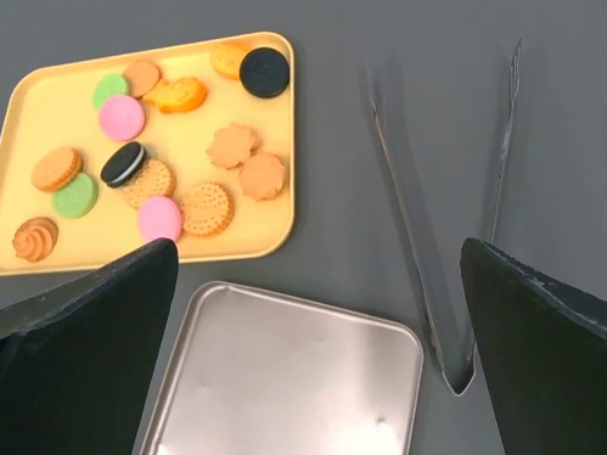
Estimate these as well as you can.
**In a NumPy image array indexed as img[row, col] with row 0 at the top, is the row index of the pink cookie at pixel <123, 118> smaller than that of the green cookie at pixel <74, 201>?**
yes

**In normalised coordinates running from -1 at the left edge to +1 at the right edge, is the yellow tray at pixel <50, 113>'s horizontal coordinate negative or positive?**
negative

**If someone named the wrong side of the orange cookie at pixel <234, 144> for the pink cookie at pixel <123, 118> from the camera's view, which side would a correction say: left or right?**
left

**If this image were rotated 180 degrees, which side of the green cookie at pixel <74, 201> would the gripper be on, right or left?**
left

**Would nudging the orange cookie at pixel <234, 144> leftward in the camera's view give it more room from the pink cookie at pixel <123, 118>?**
no

